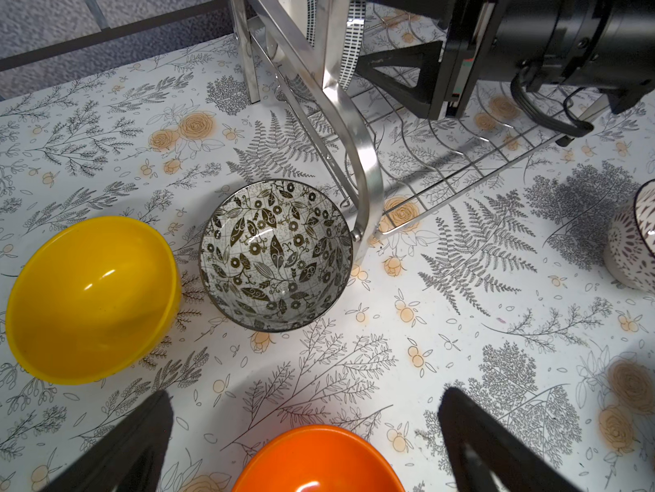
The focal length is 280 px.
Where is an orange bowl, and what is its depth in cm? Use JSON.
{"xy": [316, 458], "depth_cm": 19.0}
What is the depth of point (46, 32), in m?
0.318
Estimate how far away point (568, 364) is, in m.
0.245
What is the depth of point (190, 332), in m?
0.242
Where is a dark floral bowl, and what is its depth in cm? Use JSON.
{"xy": [275, 244], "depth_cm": 26.3}
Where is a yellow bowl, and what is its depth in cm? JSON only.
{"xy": [95, 296], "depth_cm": 23.1}
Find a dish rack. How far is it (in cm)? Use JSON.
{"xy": [464, 156], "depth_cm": 32.7}
